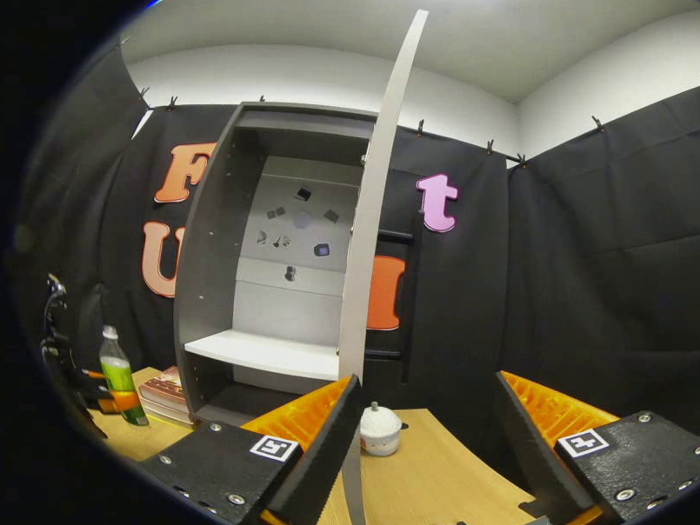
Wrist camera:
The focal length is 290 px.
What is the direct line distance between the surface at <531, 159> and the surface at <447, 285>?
917 mm
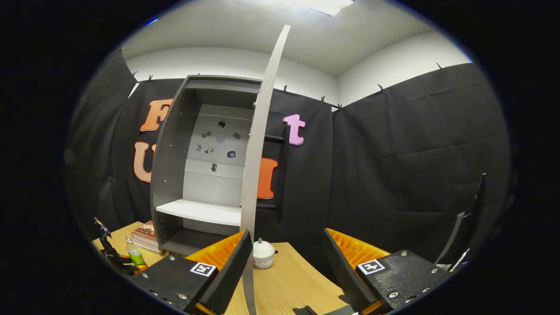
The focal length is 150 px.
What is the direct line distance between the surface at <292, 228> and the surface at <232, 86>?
1177 mm
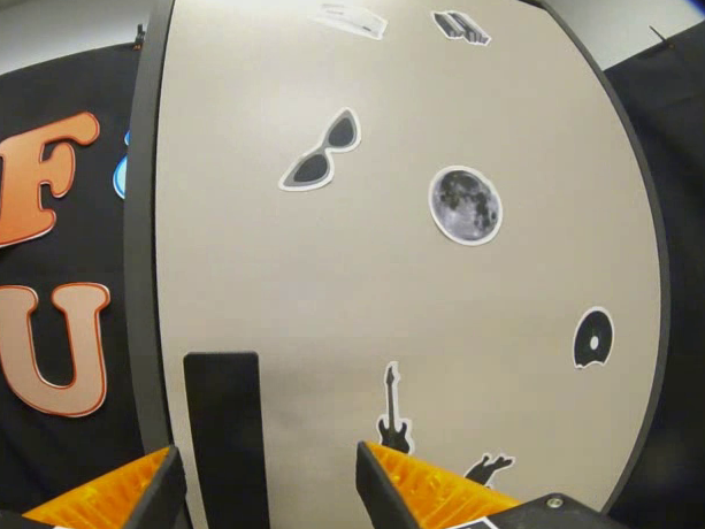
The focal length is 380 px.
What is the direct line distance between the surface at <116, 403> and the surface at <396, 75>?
735 mm
